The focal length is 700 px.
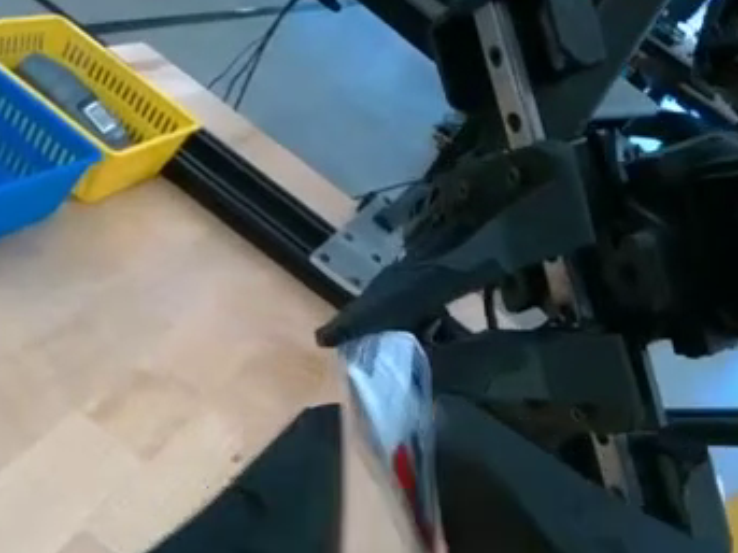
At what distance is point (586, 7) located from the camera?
194 mm

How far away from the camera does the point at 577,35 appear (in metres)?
0.19

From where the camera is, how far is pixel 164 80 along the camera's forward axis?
2.235 ft

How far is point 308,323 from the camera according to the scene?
0.52 meters

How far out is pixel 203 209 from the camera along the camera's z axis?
55.8cm

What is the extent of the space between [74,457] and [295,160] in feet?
1.39

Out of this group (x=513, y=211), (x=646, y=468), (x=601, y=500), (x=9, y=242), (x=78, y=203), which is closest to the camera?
(x=601, y=500)

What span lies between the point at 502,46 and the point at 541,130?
0.03 metres

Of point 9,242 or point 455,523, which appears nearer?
point 455,523

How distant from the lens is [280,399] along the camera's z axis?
44.6cm

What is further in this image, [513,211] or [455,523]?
[513,211]

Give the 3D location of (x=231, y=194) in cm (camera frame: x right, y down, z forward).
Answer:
(-11.3, -6.7, 56.5)

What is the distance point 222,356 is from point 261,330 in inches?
1.86

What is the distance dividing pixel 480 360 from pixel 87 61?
0.47 m

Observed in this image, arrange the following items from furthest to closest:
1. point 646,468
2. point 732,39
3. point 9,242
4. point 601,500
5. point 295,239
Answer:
point 295,239
point 9,242
point 732,39
point 646,468
point 601,500

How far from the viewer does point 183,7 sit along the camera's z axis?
10.725ft

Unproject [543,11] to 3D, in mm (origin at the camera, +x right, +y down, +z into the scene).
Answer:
(46, -71, 191)

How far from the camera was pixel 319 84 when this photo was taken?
342.1cm

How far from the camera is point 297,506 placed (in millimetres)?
69

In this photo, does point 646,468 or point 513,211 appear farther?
point 646,468

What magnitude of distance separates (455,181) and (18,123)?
1.160 feet

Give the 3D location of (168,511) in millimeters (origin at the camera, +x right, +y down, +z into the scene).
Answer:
(-101, 119, 342)

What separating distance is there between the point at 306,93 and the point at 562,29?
3.17m
